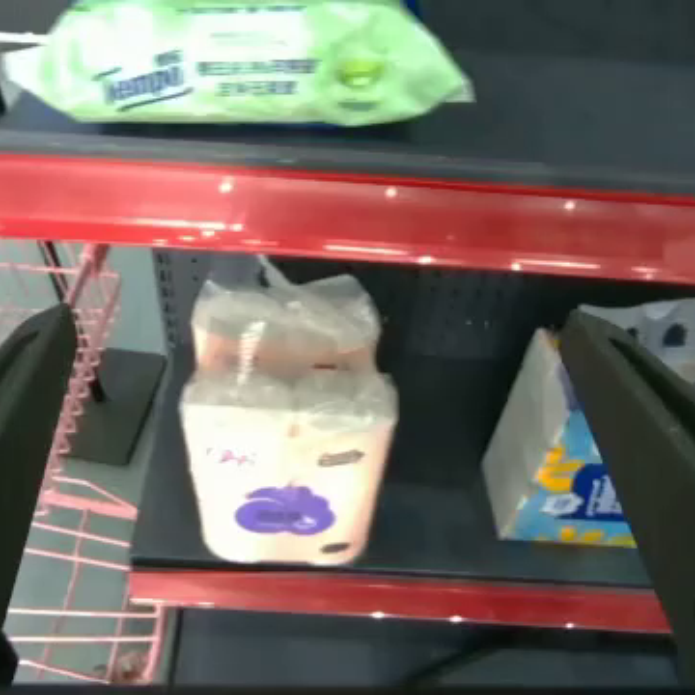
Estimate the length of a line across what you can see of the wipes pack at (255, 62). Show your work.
Physical span ≈ 19.3 cm
Opposite edges: (4, 62), (452, 62)
Apparent span = 452 - 4 = 448 px
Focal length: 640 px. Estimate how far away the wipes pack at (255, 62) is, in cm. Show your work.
Distance = focal length · physical span / apparent span = 640 · 19.3 / 448 = 27.6 cm
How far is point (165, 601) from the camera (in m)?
0.595
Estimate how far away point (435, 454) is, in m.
0.683
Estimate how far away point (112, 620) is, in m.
0.974
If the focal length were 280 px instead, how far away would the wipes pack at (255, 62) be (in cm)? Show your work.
Distance = focal length · physical span / apparent span = 280 · 19.3 / 448 = 12.1 cm
